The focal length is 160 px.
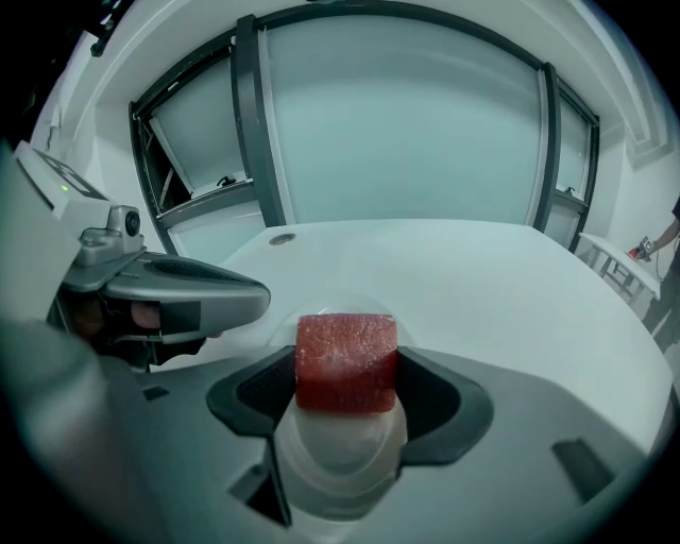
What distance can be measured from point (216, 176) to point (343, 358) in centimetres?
134.9

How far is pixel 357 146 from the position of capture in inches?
23.91

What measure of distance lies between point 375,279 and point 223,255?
1068 mm

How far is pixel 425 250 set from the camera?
281 millimetres

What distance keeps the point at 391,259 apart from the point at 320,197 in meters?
0.62

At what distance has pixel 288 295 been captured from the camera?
0.22 metres

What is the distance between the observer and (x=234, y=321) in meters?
0.10

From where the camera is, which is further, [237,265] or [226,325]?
[237,265]

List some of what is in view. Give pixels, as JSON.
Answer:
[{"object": "white plate", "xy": [340, 447]}]

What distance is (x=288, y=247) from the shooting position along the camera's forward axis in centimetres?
34.2

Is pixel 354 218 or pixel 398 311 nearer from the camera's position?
pixel 398 311

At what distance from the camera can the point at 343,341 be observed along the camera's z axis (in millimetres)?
87

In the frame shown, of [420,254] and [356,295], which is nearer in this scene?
[356,295]

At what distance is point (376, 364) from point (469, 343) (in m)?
0.12

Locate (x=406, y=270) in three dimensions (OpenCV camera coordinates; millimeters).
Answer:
(98, -3, 241)

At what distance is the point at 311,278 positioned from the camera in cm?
24.8

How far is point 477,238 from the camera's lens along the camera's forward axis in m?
0.30

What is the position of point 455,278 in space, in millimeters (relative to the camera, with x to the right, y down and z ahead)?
(166, 10, 213)
